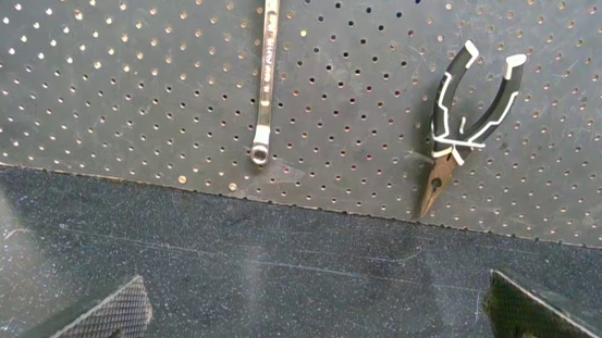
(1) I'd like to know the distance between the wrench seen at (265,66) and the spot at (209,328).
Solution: 21.2 centimeters
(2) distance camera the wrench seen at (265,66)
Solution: 30.8 centimeters
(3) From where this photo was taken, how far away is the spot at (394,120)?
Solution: 32.8 centimeters
